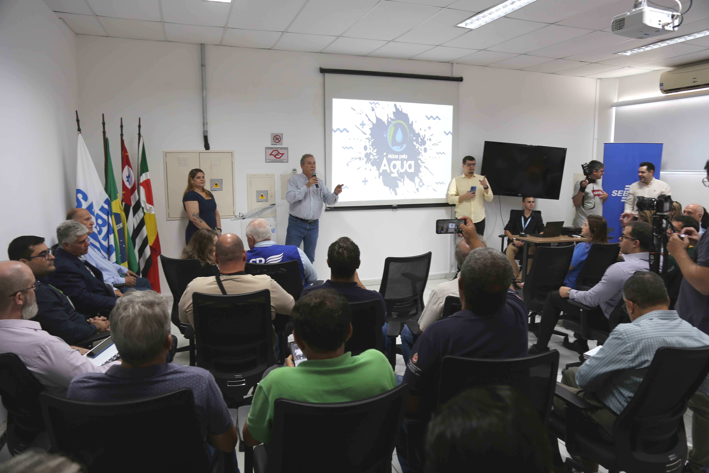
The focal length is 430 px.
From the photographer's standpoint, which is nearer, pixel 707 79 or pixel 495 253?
pixel 495 253

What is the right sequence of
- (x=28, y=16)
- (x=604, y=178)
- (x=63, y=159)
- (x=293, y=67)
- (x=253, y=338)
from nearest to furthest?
(x=253, y=338), (x=28, y=16), (x=63, y=159), (x=293, y=67), (x=604, y=178)

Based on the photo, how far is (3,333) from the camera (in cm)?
172

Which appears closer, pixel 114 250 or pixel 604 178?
pixel 114 250

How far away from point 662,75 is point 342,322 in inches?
295

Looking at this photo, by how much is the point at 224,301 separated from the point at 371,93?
14.8 ft

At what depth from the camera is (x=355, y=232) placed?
20.3 feet

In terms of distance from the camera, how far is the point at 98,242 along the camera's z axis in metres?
4.16

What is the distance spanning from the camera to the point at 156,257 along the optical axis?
501cm

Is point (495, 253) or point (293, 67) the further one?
point (293, 67)

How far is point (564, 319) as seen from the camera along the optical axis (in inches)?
146

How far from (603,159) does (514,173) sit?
1815 mm

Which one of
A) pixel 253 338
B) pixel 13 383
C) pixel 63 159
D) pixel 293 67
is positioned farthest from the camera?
pixel 293 67

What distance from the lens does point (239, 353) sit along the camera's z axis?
241 centimetres

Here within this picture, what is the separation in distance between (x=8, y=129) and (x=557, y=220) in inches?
291

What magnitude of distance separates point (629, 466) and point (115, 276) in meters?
3.91

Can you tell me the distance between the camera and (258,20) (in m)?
4.38

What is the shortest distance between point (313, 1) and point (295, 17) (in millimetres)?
501

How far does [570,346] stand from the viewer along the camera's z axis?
152 inches

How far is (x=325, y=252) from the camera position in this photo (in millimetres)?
6070

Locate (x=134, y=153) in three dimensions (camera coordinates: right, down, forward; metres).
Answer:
(-2.63, -0.99, 5.15)

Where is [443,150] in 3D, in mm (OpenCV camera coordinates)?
(1342, -1297, 6516)

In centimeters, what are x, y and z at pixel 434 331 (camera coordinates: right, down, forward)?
(30, 36, 164)
